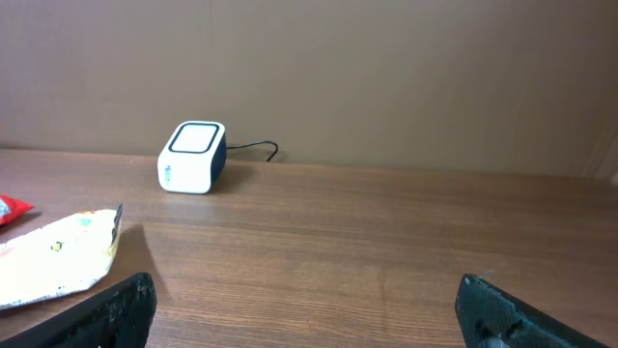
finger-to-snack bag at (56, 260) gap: 33 centimeters.
